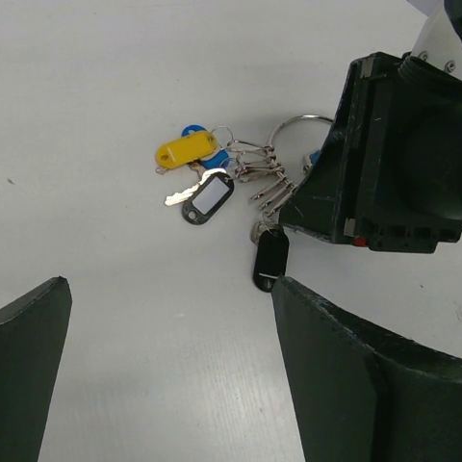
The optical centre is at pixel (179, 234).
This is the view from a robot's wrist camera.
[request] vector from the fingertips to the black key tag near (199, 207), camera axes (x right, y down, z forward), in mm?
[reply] (17, -39, 161)
